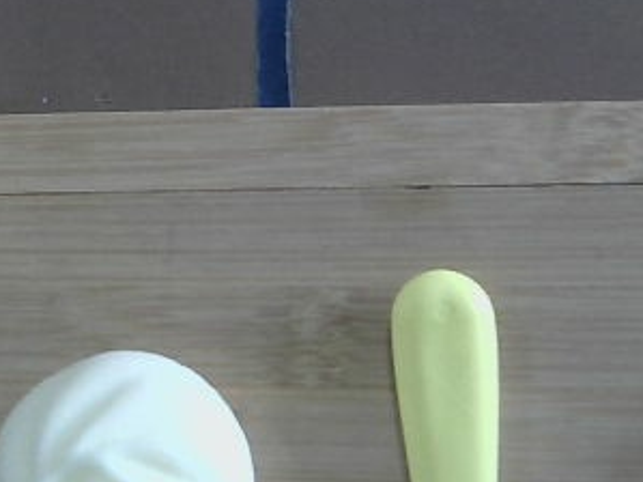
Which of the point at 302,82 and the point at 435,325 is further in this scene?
the point at 302,82

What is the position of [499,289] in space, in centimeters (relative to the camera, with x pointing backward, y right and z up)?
(-22.8, 3.9, -1.1)

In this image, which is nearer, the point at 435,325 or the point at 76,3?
the point at 435,325

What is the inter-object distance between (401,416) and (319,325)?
0.027 metres

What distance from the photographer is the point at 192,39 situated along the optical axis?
0.824ft

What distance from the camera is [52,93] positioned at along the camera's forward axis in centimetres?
25.3

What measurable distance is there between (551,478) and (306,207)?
0.079 metres

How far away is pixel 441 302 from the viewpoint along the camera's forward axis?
8.66 inches

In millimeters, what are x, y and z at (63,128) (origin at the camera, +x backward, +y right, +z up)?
(-236, -63, 27)

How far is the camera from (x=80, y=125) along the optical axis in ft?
0.773

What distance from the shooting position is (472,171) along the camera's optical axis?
9.06 inches

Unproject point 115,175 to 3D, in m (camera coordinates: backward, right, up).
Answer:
(-0.234, -0.049, 0.016)

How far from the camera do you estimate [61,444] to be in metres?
0.200

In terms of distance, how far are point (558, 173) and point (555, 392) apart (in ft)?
0.158

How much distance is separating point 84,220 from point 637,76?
0.446 ft

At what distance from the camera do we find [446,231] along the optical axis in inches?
9.04

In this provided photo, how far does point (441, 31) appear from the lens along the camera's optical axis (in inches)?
9.75

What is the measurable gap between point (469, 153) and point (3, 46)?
12.4cm

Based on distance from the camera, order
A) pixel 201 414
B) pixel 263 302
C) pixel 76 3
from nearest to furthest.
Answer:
pixel 201 414, pixel 263 302, pixel 76 3

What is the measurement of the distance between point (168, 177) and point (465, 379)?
8.1 centimetres

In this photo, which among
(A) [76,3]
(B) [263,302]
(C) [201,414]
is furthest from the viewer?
(A) [76,3]

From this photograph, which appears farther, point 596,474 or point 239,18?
point 239,18

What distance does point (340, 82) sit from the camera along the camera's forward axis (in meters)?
0.249
